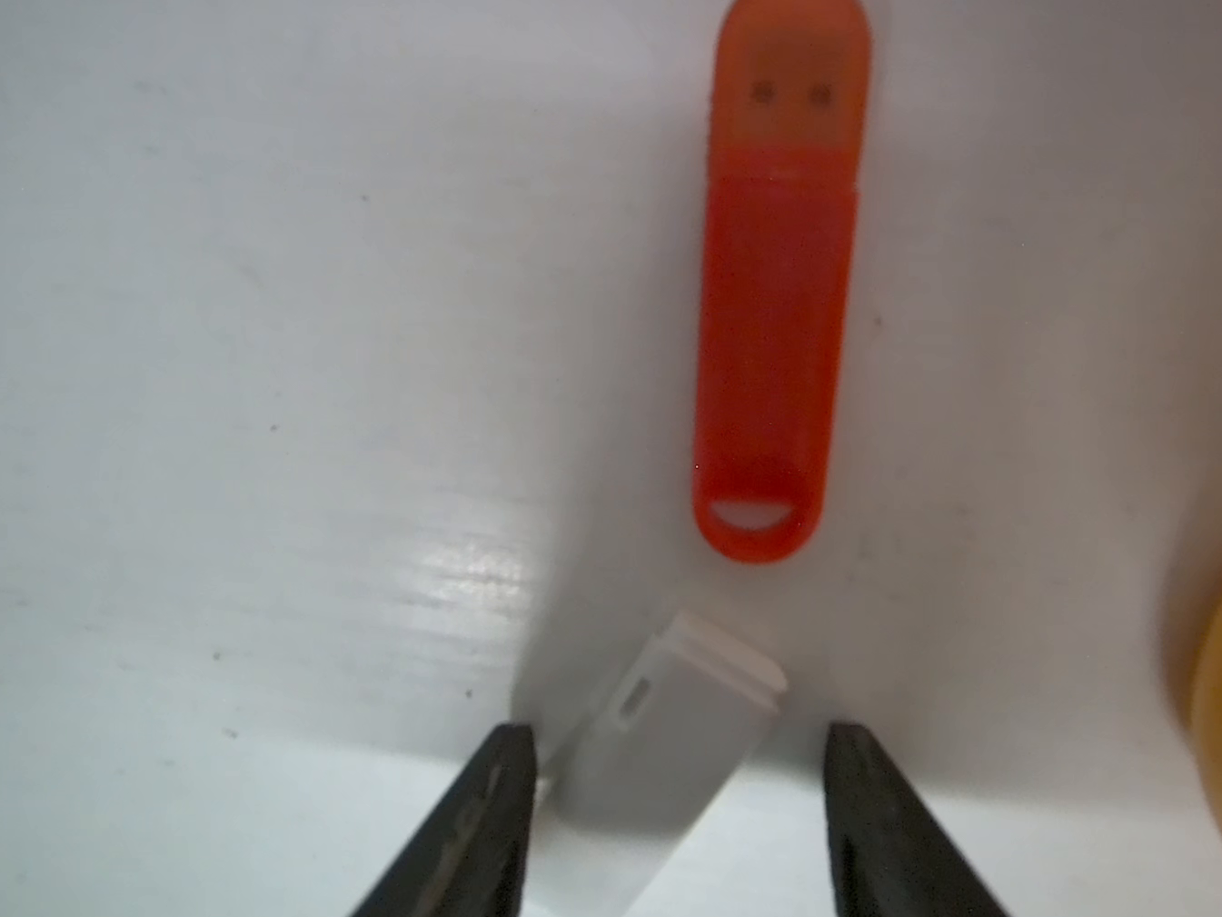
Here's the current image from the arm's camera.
**Question:** Camera-to-orange-red flash drive at column 778, row 321 range?
**Answer:** 73 mm

**Question:** What distance separates the white usb flash drive at column 659, row 768 from the orange-red flash drive at column 778, row 321?
**Answer:** 66 mm

**Question:** What is the depth value of the white usb flash drive at column 659, row 768?
**Answer:** 94 mm

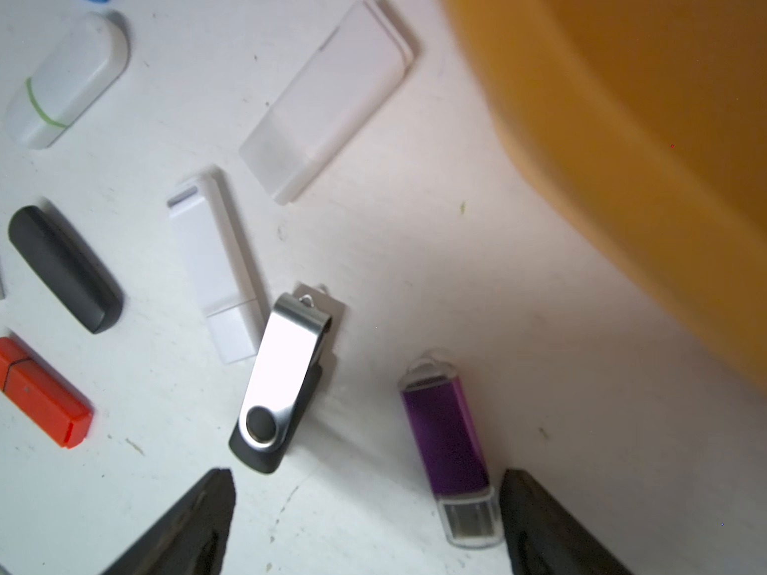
**Question:** Camera-to-dark purple drive at column 443, row 434 range?
**Answer:** 93 mm

**Question:** What distance separates the dark purple drive at column 443, row 434 from the silver swivel drive at column 288, row 362?
**Answer:** 48 mm

**Question:** What is the depth value of the silver swivel drive at column 288, row 362?
**Answer:** 101 mm

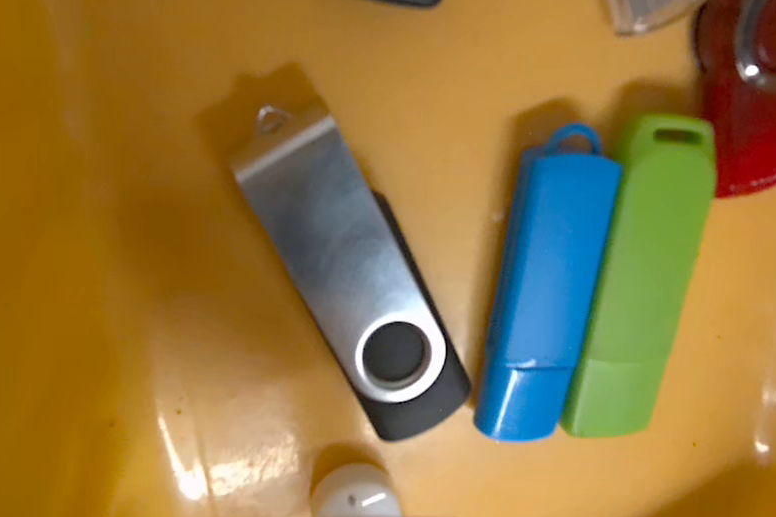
**Question:** Camera-to-blue drive at column 547, row 287 range?
**Answer:** 120 mm

**Question:** What distance separates the blue drive at column 547, row 287 from the green drive at column 639, row 276?
**Answer:** 17 mm

**Question:** What is the depth value of the red drive at column 758, row 80?
**Answer:** 112 mm

